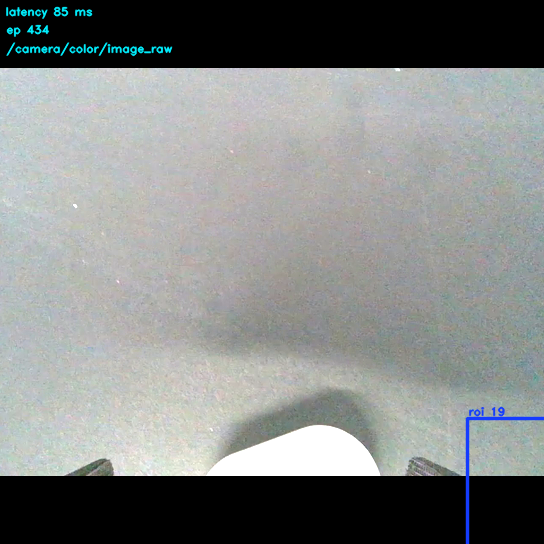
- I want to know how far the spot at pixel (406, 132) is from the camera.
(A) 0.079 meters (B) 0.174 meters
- (B)
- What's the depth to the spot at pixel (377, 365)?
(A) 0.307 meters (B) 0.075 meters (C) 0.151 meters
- (C)
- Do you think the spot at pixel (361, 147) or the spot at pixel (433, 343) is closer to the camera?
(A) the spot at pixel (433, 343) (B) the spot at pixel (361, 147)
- (A)
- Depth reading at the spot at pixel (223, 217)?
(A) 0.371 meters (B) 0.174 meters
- (B)
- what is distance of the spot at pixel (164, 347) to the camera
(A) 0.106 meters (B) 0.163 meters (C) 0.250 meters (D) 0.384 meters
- (B)
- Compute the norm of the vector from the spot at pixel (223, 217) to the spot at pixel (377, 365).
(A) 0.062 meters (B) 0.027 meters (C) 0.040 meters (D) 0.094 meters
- (D)
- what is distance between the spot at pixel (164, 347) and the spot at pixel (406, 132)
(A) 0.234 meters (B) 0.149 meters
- (B)
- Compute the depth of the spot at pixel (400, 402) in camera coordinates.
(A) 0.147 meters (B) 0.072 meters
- (A)
